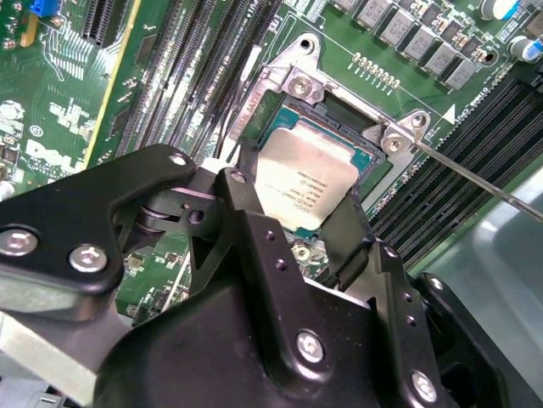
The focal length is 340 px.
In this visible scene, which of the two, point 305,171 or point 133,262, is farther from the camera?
point 133,262

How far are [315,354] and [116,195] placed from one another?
0.184 ft

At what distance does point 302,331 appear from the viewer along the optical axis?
0.207 feet

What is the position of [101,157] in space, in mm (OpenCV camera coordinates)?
(-65, -17, 128)

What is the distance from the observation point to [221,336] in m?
0.06

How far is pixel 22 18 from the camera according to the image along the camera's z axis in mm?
109

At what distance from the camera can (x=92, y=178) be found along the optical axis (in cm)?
7.9

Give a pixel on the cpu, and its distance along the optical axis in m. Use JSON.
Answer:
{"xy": [307, 173], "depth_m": 0.143}

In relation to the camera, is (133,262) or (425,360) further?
(133,262)

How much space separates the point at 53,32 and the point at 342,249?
13.6 centimetres

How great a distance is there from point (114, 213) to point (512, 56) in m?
0.15

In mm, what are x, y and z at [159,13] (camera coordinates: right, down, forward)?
(-37, -62, 110)

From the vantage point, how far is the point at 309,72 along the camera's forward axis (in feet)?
0.42

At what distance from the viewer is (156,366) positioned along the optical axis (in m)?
0.05

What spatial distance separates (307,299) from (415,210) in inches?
4.38

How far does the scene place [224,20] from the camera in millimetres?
119

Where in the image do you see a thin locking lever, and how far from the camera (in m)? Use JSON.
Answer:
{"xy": [475, 180], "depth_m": 0.109}

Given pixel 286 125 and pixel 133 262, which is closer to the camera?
pixel 286 125

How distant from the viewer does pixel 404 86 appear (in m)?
0.13
